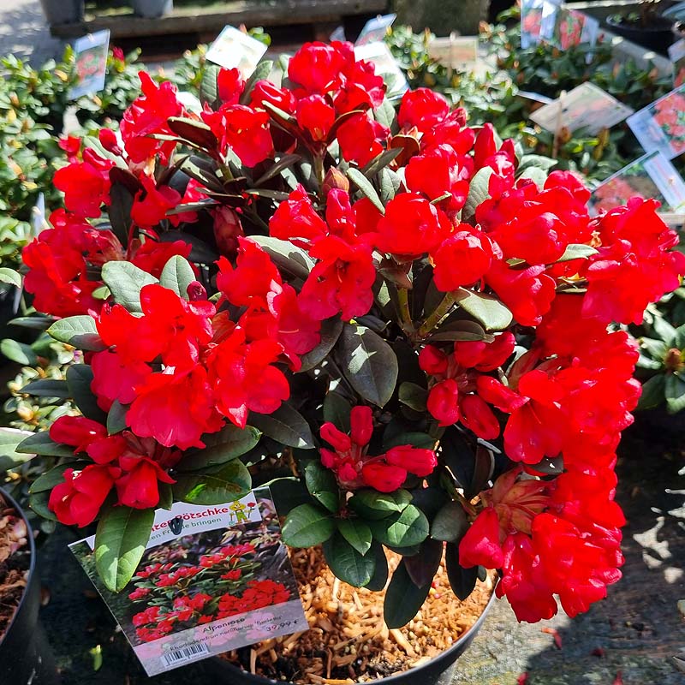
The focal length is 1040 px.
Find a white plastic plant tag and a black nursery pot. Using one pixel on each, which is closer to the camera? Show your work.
White plastic plant tag: pixel (205, 583), depth: about 82.4 cm
Black nursery pot: pixel (646, 33), depth: about 224.2 cm
Compare the depths: 82.4 < 224.2
Answer: white plastic plant tag
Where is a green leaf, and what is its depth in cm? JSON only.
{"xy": [122, 544], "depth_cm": 69.5}
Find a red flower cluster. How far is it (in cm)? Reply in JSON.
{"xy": [108, 469], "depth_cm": 70.5}
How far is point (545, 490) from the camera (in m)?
0.74
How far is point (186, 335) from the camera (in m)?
0.64
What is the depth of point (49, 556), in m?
1.17
